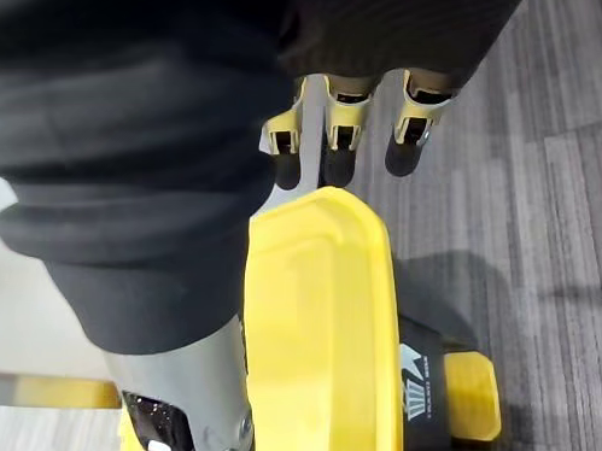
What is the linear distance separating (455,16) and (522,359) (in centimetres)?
60.1

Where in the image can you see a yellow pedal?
(472, 399)

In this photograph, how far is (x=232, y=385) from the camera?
0.070m

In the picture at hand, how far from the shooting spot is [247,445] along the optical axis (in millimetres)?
77

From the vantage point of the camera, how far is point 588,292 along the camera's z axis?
53.0cm

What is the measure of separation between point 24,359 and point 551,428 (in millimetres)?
665

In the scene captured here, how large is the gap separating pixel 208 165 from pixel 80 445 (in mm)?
1341

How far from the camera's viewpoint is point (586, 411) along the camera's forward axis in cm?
47.2

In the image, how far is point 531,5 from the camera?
0.776 meters

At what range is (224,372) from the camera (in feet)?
0.224

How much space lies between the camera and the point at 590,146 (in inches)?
24.00

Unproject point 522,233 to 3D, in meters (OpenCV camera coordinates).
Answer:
(0.363, 0.014, 0.613)

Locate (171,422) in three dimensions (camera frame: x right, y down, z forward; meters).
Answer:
(-0.025, 0.038, 0.066)

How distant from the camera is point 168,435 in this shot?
0.066 meters

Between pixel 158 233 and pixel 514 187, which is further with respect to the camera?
pixel 514 187

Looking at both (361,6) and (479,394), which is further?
(479,394)

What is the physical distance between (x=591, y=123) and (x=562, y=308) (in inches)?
12.20

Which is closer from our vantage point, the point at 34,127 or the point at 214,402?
the point at 34,127
